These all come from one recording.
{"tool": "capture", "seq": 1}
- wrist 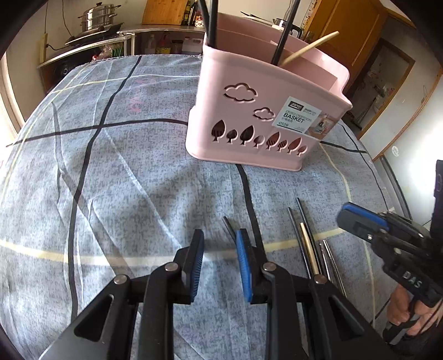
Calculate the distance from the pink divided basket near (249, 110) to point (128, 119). Around 14.5 cm
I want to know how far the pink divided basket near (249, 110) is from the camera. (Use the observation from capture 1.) Around 12.7 cm
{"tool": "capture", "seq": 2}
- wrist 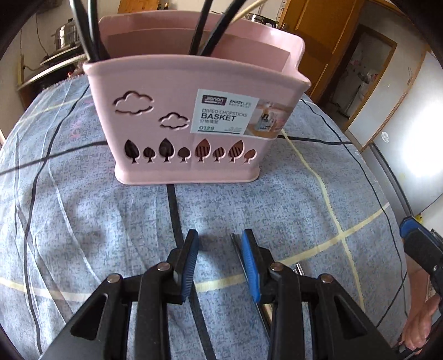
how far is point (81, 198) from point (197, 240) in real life Around 11.1 cm
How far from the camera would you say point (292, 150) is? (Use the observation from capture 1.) Around 17.3 cm
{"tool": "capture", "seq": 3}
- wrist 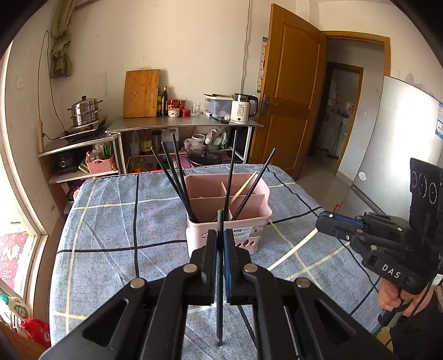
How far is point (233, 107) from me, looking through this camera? Around 121.8 cm
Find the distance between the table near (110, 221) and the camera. Around 35.6 cm
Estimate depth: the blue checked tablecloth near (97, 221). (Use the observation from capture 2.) Around 11.1 cm
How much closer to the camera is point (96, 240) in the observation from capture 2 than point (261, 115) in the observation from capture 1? 2.7 cm
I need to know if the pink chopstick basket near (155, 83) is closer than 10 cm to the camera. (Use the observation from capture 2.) Yes
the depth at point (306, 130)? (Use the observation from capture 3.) Around 164.3 cm
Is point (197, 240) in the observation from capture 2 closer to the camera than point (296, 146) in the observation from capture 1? Yes
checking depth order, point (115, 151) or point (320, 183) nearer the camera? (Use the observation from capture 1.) Point (115, 151)
